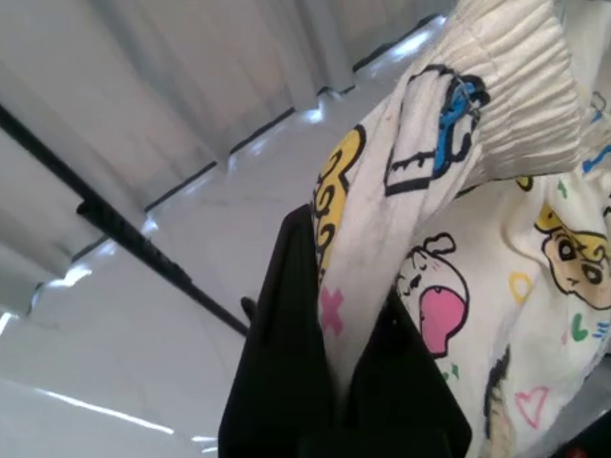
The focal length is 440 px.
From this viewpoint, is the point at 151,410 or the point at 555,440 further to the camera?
the point at 151,410

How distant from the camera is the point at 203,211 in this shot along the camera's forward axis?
1.514 m

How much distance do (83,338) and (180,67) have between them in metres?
0.910

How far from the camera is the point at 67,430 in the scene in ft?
3.957

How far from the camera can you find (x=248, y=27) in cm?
130.1

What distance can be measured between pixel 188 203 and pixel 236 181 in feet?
0.630

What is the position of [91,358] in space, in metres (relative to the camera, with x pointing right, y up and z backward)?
(-0.674, -0.409, -1.311)

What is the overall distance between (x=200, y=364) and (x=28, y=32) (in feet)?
3.106

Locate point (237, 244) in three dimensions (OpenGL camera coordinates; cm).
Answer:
(-22.4, -5.2, -140.2)

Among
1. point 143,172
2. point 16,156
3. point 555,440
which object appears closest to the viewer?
point 555,440

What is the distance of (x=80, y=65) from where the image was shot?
42.88 inches

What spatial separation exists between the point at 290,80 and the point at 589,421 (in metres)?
1.240

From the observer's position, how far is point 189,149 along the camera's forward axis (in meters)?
1.466

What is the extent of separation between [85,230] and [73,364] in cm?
43.6

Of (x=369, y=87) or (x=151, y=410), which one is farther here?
(x=369, y=87)

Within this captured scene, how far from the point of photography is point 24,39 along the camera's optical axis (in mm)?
975

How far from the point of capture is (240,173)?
1551 millimetres

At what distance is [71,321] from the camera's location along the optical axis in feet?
4.570

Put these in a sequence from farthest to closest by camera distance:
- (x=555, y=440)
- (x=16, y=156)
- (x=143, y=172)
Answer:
(x=143, y=172), (x=16, y=156), (x=555, y=440)

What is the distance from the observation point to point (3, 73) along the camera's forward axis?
99.3 cm

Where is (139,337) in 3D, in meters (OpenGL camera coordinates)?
(-0.518, -0.339, -1.310)

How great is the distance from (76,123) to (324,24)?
2.646 ft

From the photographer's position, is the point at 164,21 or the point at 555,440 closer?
the point at 555,440
